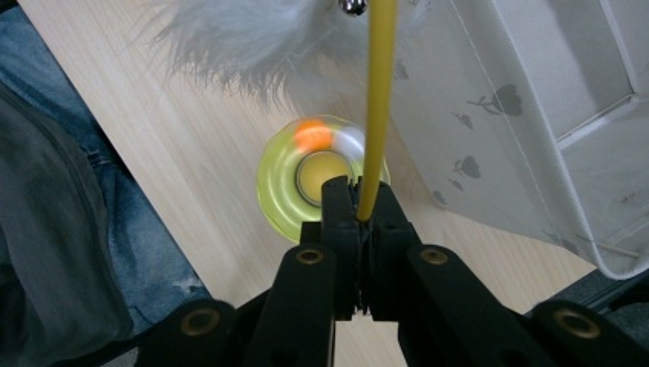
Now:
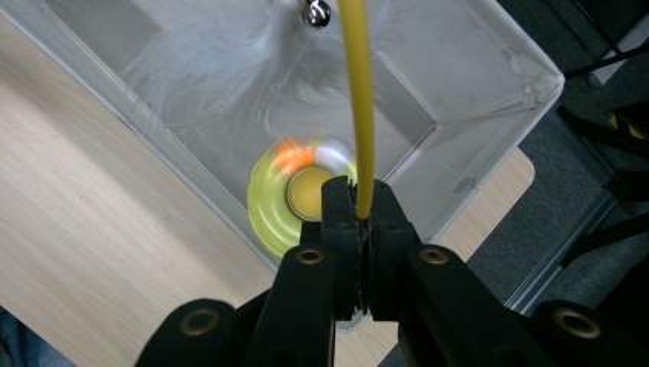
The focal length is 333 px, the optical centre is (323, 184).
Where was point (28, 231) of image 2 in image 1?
[163, 78]
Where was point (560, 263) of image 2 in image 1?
[609, 307]
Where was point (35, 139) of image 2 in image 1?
out of view
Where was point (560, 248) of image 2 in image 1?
[614, 290]
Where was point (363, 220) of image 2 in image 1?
on the gripper
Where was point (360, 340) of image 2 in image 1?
hidden
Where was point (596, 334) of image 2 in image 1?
on the gripper
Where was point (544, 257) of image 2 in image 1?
[593, 293]
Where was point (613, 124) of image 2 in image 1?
out of view
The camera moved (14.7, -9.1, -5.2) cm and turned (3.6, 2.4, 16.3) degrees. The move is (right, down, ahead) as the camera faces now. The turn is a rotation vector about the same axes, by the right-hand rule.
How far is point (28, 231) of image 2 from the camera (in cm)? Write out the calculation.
In image 1: (163, 78)
Lens distortion: small
Corrected for the turn = (163, 78) rotated by (-3.6, -2.4, -16.3) degrees = (127, 149)
Parallax in x = 127 - 28 = 99 px
Pixels from centre = 127 - 323 = -196 px
Depth = (focal length * move right - pixels from centre * move ahead) / parallax = (333 * 14.7 - (-196) * (-5.2)) / 99 = (4895.1 - 1019.2) / 99 = 3875.9 / 99 = 39.2 cm
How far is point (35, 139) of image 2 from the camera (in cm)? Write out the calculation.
In image 1: out of view, so can't triangulate
Depth by eye ≈ 38.7 cm
